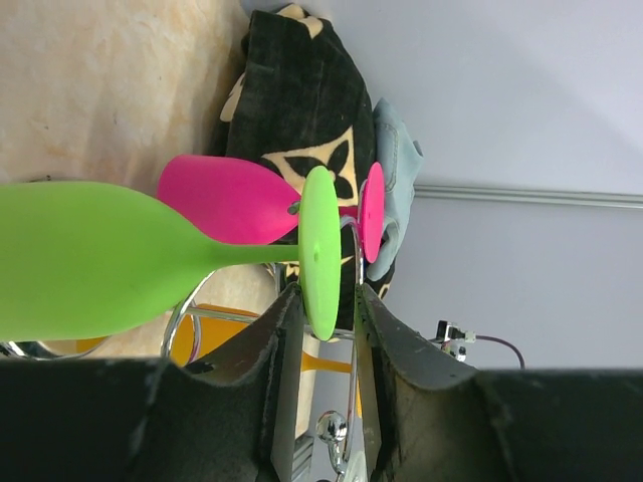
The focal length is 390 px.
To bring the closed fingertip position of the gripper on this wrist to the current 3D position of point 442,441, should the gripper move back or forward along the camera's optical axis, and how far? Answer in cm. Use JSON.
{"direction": "back", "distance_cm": 10.7}

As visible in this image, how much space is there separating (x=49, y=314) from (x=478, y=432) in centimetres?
18.6

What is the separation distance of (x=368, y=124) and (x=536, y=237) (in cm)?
72.7

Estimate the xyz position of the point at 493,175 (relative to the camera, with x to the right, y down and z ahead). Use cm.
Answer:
(43.6, -17.3, 102.0)

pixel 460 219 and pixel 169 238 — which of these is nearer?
pixel 169 238

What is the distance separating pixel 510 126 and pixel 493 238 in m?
0.38

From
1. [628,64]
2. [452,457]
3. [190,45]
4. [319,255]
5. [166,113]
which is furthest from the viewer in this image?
[628,64]

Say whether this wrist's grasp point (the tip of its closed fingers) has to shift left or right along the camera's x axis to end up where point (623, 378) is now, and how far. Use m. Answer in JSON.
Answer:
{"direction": "right", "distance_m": 0.024}

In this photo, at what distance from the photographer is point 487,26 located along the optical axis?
0.55m

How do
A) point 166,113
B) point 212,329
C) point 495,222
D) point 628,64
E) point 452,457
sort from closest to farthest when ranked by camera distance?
point 452,457
point 212,329
point 166,113
point 628,64
point 495,222

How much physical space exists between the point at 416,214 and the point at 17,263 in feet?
3.52

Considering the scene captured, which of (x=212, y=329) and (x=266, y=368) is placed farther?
(x=212, y=329)

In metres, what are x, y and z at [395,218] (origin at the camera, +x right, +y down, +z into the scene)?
(0.097, -0.033, 0.556)

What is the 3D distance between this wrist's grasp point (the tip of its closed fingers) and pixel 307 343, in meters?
0.87

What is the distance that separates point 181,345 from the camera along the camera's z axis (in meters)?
0.34

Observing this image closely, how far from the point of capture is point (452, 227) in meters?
1.12

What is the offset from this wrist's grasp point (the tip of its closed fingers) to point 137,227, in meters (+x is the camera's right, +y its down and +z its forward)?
(-0.086, -0.026, 0.026)

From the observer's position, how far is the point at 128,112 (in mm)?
369

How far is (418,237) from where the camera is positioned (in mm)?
1139

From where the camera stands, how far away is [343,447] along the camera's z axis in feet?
0.62

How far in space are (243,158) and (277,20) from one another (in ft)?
0.64

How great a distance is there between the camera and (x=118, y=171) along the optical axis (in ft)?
1.19

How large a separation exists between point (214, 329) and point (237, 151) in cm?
20.9

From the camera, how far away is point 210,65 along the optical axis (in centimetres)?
48.6

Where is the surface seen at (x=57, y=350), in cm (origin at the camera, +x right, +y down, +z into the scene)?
(-20.8, 8.5, 30.1)

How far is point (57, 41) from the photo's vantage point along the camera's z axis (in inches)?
11.70
